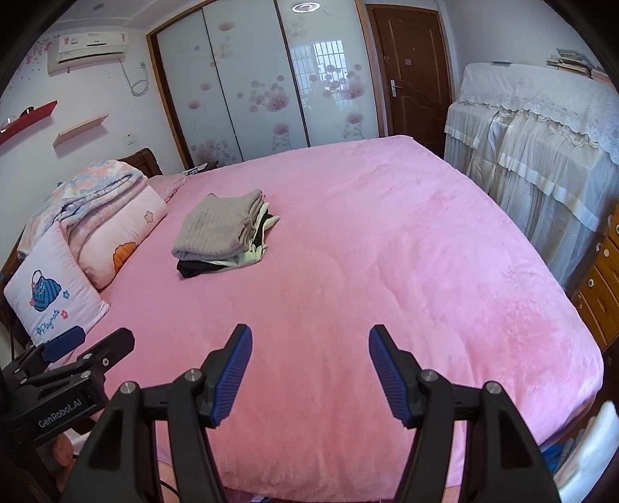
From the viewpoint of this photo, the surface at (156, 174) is 1.634 m away.
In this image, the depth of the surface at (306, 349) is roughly 0.391 m.
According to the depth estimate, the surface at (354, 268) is 0.520 m from the camera.
